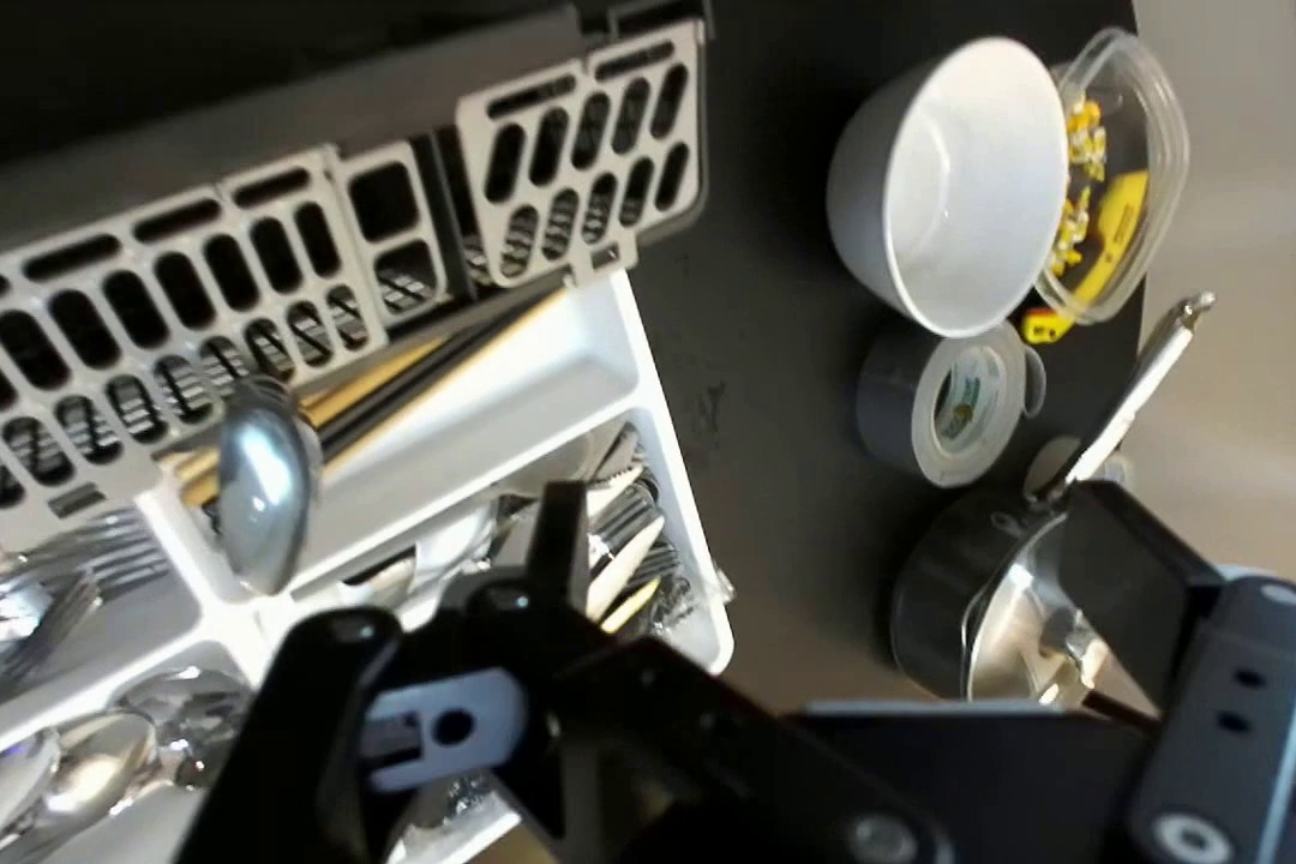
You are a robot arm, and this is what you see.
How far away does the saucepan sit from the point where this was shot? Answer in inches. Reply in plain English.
The estimated depth of the saucepan from the camera is 26.6 in.
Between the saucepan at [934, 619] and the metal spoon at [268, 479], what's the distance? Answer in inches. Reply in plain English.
The real-world distance between the saucepan and the metal spoon is approximately 21.9 in.
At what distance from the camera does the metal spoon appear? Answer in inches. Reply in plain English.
In camera coordinates, the metal spoon has a depth of 9.2 in.
